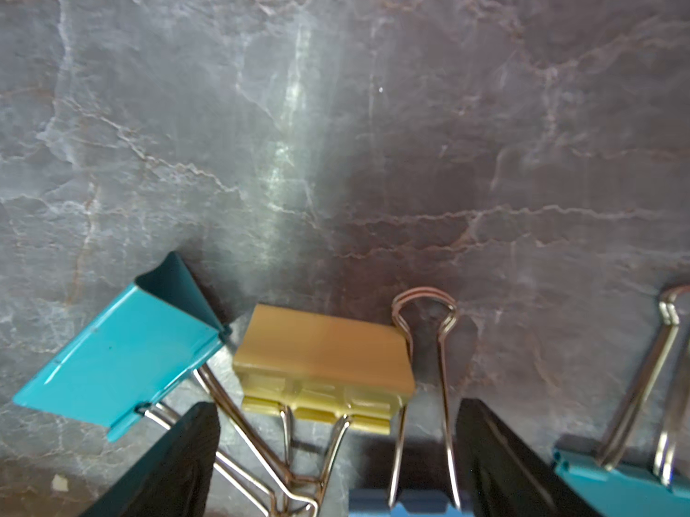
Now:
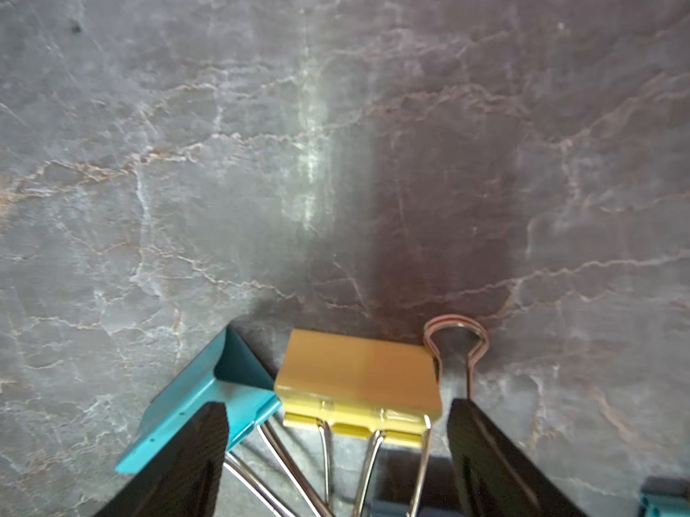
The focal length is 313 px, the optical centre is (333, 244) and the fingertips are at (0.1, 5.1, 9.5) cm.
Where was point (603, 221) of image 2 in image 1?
[572, 164]
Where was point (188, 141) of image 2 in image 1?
out of view
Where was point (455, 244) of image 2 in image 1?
[421, 161]
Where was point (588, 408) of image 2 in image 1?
[521, 359]
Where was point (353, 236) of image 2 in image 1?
[313, 132]
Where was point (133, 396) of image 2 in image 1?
[24, 282]
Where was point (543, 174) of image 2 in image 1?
[523, 101]
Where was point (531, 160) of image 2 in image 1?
[514, 83]
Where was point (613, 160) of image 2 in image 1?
[593, 100]
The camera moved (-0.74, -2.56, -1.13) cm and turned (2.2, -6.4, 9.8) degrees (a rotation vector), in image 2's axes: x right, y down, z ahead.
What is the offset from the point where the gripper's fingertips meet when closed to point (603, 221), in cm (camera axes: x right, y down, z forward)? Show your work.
In image 1: (572, 164)
Lens distortion: small
With the camera's turn undone = (572, 164) rotated by (-2.2, 6.4, -9.8) degrees = (611, 124)
Disparity in y = 124 − 221 = -97 px
Pixels from centre = 124 − 244 = -120 px
Depth = (focal length × move down − pixels from centre × move ahead) ÷ disparity = (313 × (-2.56) − (-120) × (-1.13)) ÷ (-97) = (-801.28 − 135.6) ÷ (-97) = -936.88 ÷ (-97) = 9.7 cm
Right of the camera = (x − centre x) × depth ÷ focal length = (603 − 333) × 9.7 ÷ 313 = 8.4 cm
Down from the camera = (y − centre y) × depth ÷ focal length = (221 − 244) × 9.7 ÷ 313 = -0.7 cm
Offset = (right, down, depth) − fingertips = (8.4, -0.7, 9.7) − (0.1, 5.1, 9.5) = (8.3, -5.8, 0.2) cm
Between the fingers? no
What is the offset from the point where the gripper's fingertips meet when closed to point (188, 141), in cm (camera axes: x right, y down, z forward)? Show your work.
In image 1: out of view, so can't triangulate
Estimated depth ≈ 11.1 cm
Right of the camera ≈ -5.1 cm
Down from the camera ≈ -3.4 cm
Offset = (right, down, depth) − fingertips = (-5.1, -3.4, 11.1) − (0.1, 5.1, 9.5) = (-5.2, -8.5, 1.6) cm
Between the fingers? no
